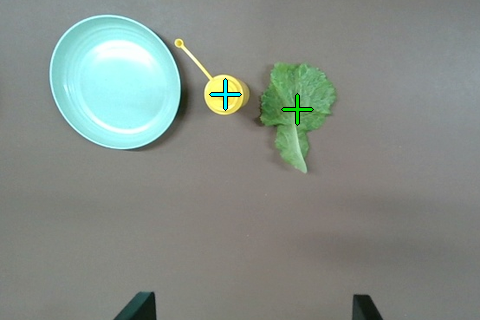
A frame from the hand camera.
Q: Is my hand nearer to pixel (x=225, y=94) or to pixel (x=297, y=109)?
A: pixel (x=225, y=94)
